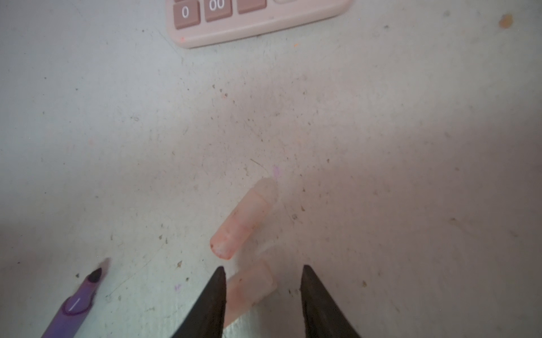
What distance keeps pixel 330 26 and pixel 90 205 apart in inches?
7.71

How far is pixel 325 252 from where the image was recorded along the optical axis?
101mm

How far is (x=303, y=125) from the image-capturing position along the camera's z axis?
112 mm

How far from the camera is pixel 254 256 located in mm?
108

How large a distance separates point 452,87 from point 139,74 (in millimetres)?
196

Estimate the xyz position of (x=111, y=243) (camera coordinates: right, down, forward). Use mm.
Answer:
(-99, 47, 127)

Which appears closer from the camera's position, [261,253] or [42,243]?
[261,253]

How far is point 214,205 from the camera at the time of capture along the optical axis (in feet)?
0.38

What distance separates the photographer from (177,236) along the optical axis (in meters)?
0.12

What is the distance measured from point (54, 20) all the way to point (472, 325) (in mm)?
349

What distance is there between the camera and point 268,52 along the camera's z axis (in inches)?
4.82

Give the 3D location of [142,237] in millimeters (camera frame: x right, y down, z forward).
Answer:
(-76, 42, 123)

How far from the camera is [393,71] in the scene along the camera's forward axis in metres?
0.10

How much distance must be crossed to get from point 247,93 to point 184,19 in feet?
0.20

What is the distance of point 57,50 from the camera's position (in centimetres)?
16.4

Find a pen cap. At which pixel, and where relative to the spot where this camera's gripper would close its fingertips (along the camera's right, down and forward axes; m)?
[252, 285], offset (-0.003, 0.010, 0.011)

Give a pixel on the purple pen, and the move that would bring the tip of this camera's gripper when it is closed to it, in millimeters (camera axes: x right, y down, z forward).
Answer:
[75, 306], offset (-111, 28, 20)

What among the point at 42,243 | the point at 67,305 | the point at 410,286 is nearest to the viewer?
the point at 410,286

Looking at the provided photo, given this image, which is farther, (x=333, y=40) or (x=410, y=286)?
(x=333, y=40)
